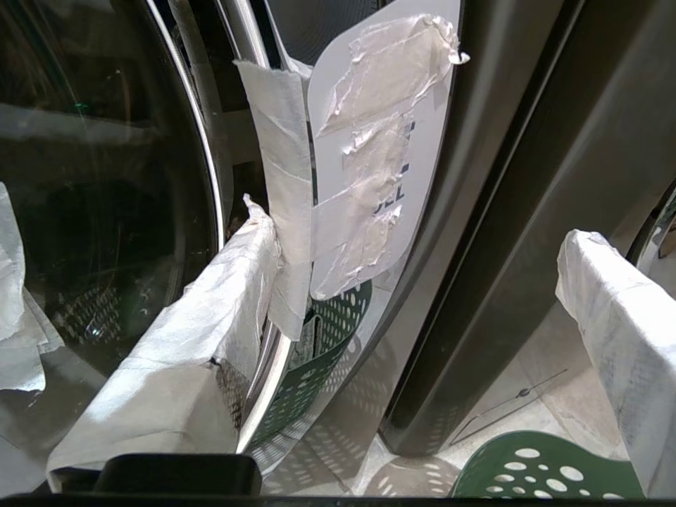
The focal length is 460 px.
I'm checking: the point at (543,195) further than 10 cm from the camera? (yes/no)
Yes.
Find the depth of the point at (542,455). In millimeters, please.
353 mm.
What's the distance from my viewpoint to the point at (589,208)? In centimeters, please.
26.8 cm.
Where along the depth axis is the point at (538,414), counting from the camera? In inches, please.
27.1 in.
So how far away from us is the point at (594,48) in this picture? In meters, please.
0.186 m.
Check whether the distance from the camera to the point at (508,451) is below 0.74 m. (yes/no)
Yes.
